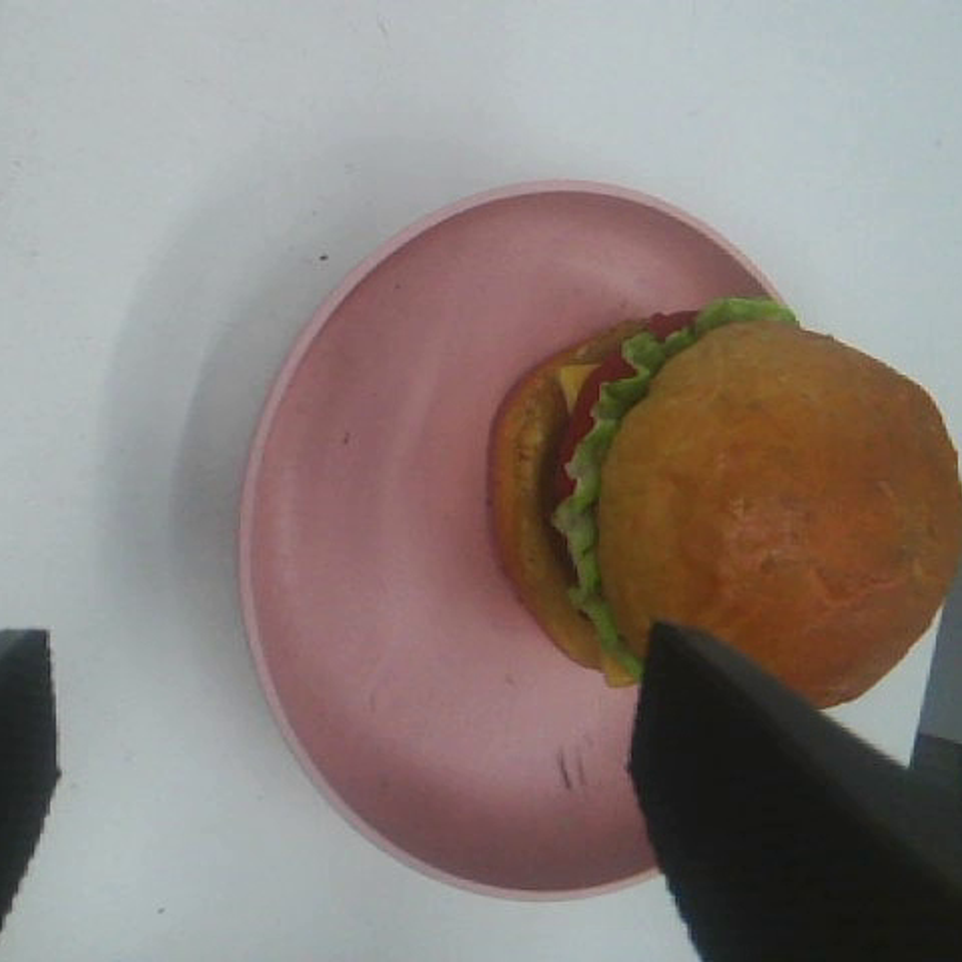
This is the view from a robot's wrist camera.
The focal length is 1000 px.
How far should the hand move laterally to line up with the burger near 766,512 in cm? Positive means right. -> +9.9
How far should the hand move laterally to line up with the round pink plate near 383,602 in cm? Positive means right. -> +1.5
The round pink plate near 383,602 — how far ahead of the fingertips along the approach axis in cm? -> 15.6
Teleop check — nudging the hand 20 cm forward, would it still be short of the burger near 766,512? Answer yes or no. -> no
